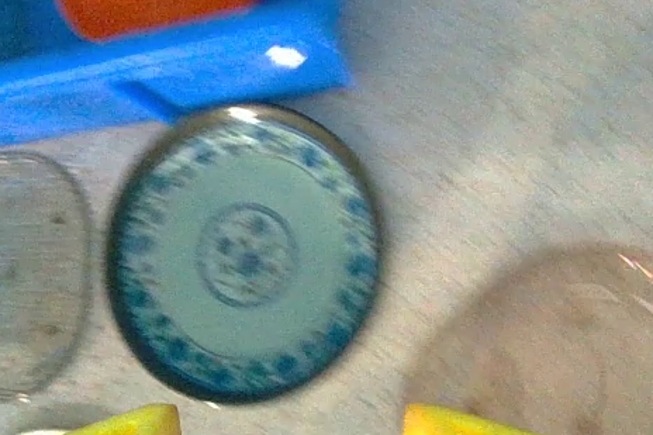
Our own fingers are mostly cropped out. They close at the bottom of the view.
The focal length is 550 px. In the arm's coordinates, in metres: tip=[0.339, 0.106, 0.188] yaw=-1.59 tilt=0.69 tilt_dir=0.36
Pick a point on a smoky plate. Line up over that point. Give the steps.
Smoky plate: at (576, 351)
Where the gripper would land: (400, 362)
Gap right in the image ≈ 0.076 m
Gap up in the image ≈ 0.005 m
Image right, in the arm's axes = (cos(yaw), sin(yaw)) = (cos(-1.59), sin(-1.59)) = (-0.019, -1.000)
Image up, in the arm's axes = (-sin(yaw), cos(yaw)) = (1.000, -0.019)
Move = gap right · image right + gap up · image up = 0.076 · (-0.019, -1.000) + 0.005 · (1.000, -0.019) = (0.004, -0.076) m
New position = tip + move = (0.339, 0.106) + (0.004, -0.076) = (0.343, 0.030) m
Length of the move = √(0.004² + (-0.076)²) = 0.076 m
Lined up before the move (within 0.02 m)? 0.076 ≥ 0.02, so no
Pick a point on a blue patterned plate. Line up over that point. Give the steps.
Blue patterned plate: at (245, 254)
Where the gripper would land: (400, 362)
Gap right in the image ≈ -0.076 m
Gap up in the image ≈ 0.056 m
Image right, in the arm's axes = (cos(yaw), sin(yaw)) = (cos(-1.59), sin(-1.59)) = (-0.019, -1.000)
Image up, in the arm's axes = (-sin(yaw), cos(yaw)) = (1.000, -0.019)
Move = gap right · image right + gap up · image up = -0.076 · (-0.019, -1.000) + 0.056 · (1.000, -0.019) = (0.057, 0.075) m
New position = tip + move = (0.339, 0.106) + (0.057, 0.075) = (0.396, 0.181) m
Length of the move = √(0.057² + 0.075²) = 0.094 m
Lined up before the move (within 0.02 m)? 0.094 ≥ 0.02, so no
